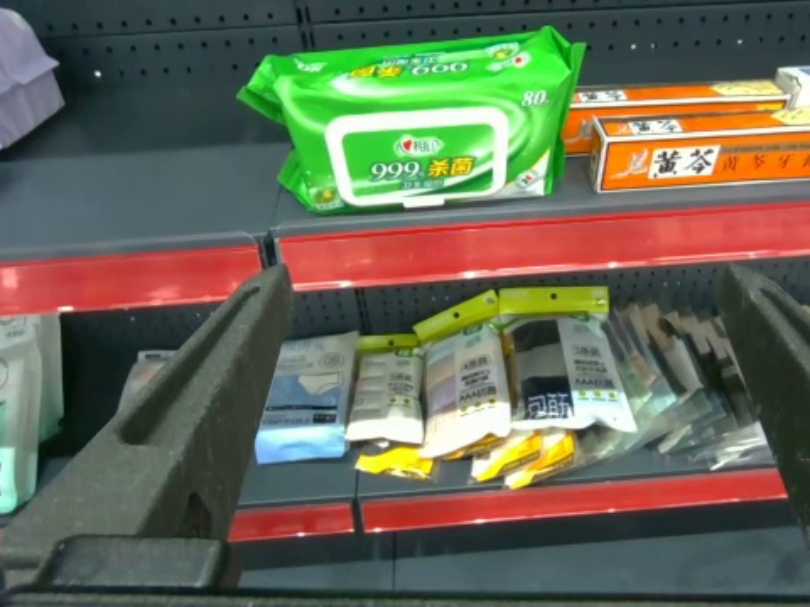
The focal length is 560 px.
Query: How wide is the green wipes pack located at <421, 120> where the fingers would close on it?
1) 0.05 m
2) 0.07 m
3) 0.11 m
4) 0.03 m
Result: 3)
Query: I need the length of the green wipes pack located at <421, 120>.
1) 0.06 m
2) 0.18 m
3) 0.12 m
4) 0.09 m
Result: 2)
